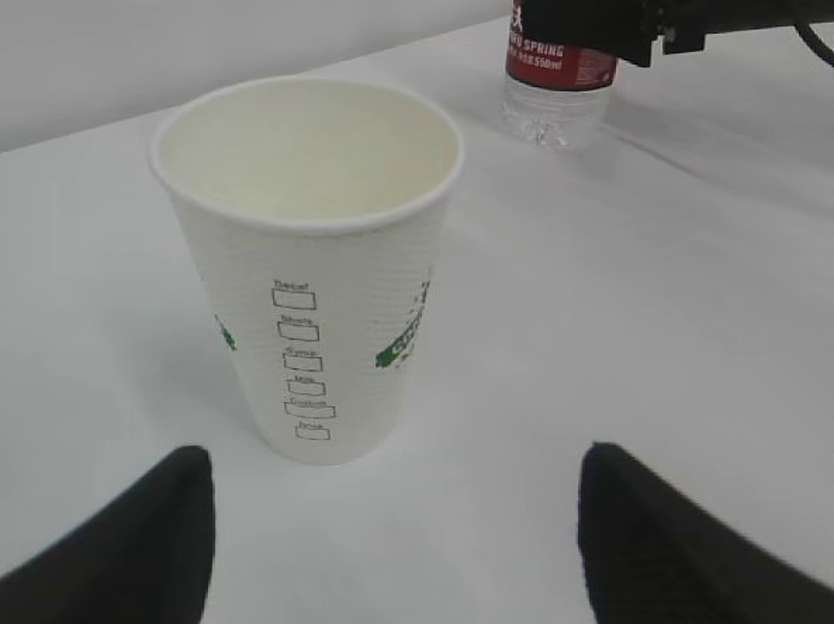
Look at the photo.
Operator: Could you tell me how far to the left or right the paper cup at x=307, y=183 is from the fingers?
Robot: 3.1cm to the left
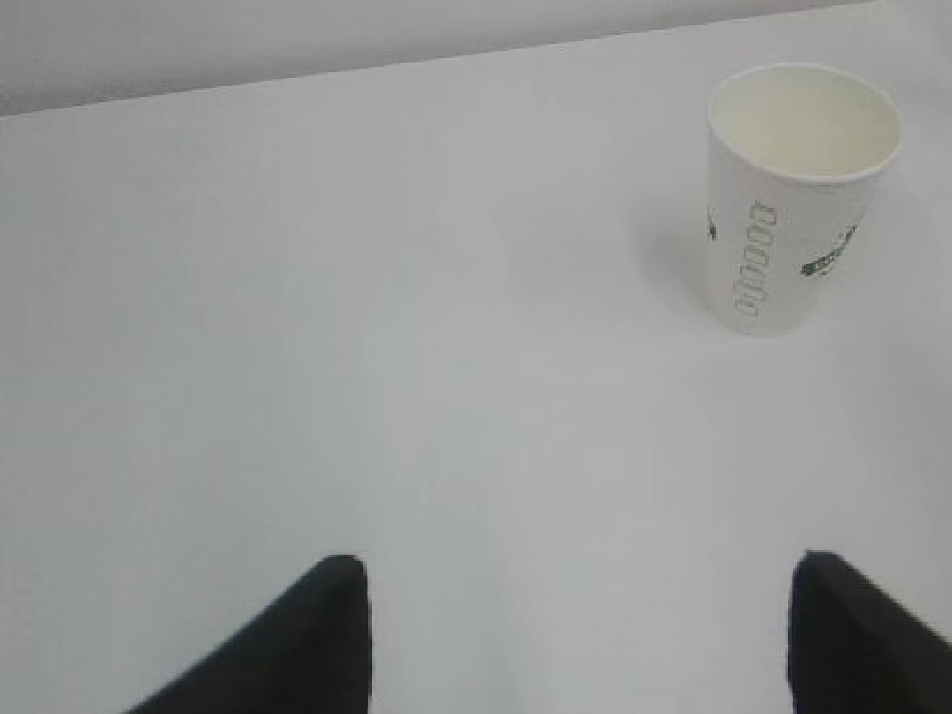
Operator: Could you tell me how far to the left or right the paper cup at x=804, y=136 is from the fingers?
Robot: 11.6cm to the right
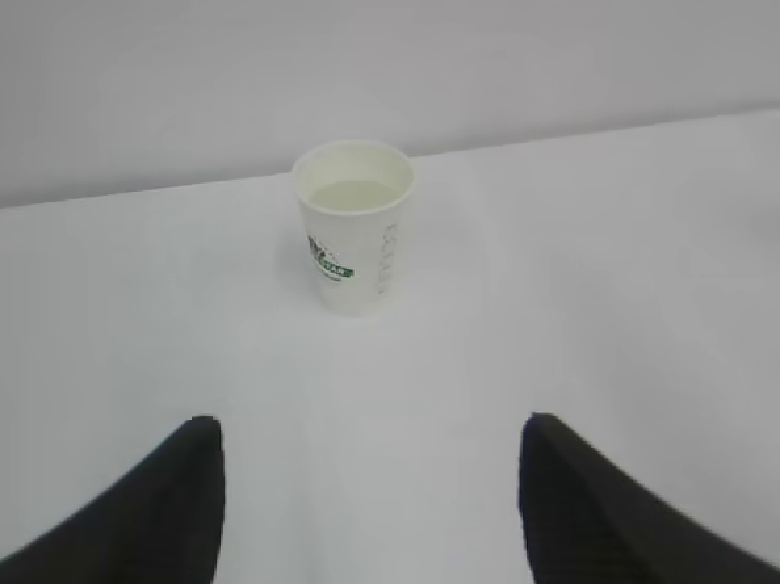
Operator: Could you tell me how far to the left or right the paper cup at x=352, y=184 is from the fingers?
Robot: 1.0cm to the left
